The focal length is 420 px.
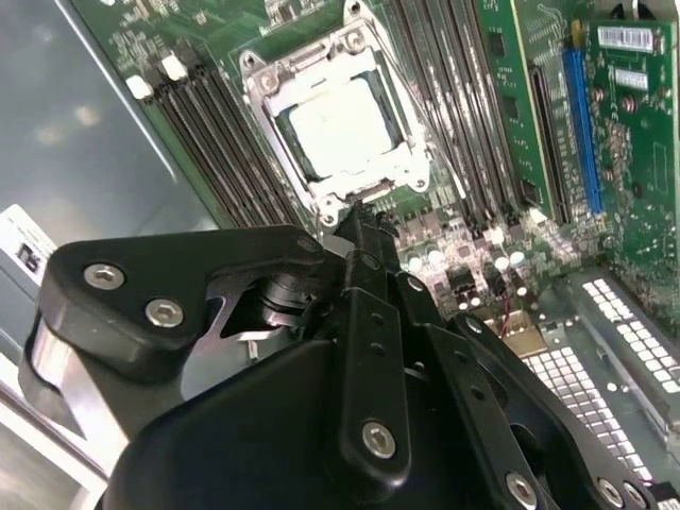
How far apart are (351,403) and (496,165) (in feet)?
0.635

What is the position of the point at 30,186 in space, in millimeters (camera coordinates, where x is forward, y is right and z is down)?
(142, -105, -23)

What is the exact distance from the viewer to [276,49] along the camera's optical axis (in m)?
0.202

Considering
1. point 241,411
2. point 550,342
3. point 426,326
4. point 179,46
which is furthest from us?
point 550,342

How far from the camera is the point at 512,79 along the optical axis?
18.5cm

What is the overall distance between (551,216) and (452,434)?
0.166m

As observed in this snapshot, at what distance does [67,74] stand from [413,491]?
8.08 inches

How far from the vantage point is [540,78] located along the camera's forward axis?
0.652 feet

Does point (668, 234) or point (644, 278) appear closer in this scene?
point (668, 234)

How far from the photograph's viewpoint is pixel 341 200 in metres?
0.237

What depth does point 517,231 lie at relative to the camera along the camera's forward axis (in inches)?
9.06

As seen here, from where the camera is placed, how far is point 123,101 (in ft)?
0.685

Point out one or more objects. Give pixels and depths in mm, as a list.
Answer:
- cover (414, 143): 223 mm

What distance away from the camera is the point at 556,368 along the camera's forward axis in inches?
9.47

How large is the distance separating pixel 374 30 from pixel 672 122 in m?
0.125

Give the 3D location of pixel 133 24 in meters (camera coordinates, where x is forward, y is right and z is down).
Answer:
(0.197, -0.097, -0.108)

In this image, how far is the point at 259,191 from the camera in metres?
0.237

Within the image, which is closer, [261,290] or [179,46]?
[261,290]
